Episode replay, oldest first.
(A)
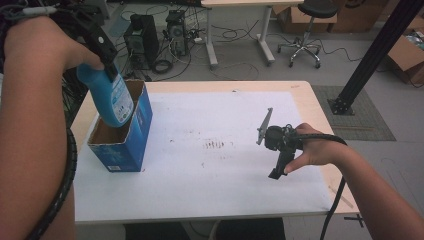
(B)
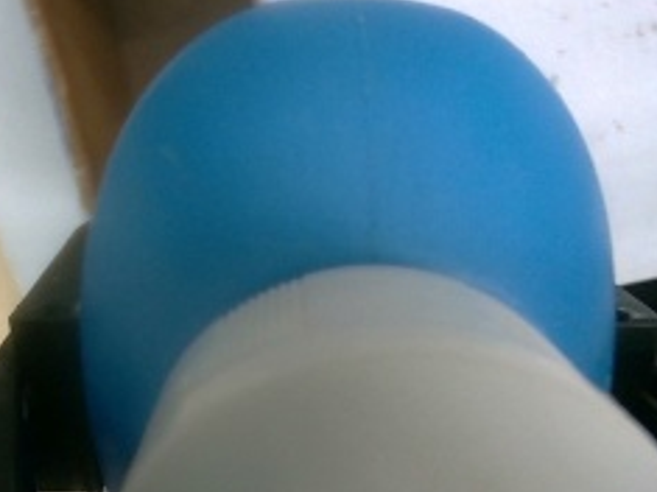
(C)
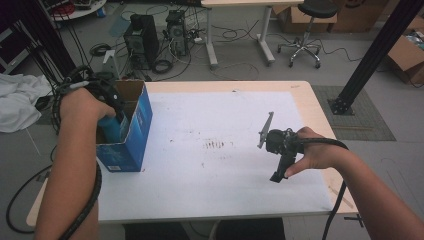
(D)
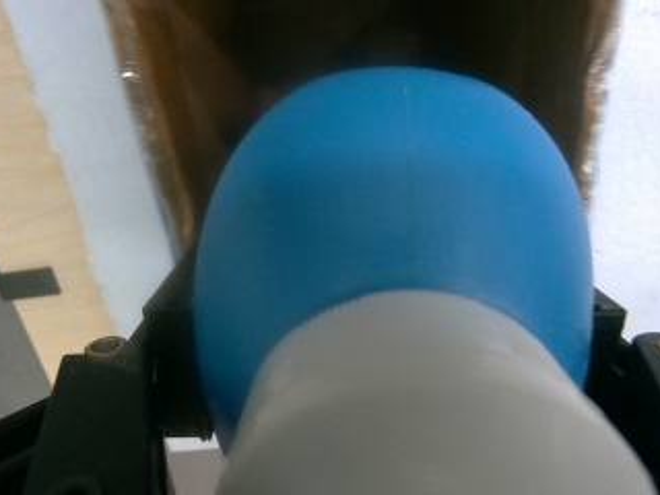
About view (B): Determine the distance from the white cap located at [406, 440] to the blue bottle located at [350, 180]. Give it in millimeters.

My estimate is 34 mm.

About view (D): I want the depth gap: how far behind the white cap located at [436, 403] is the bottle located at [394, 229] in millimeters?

I'd say 22 mm.

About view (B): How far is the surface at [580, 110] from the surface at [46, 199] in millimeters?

Straight line: 392 mm.

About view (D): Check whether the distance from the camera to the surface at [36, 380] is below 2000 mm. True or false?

True

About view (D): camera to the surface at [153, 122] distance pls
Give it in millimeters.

Its depth is about 96 mm.

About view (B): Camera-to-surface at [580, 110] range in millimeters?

Roughly 455 mm from the viewpoint.

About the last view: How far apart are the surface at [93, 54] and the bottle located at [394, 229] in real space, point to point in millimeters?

248 mm or so.

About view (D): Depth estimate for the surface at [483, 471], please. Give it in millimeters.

Roughly 48 mm.

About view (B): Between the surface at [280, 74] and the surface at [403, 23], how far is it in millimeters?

It comes to 19 mm.

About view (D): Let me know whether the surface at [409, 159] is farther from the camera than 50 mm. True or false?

True

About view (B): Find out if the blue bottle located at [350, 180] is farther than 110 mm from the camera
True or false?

False

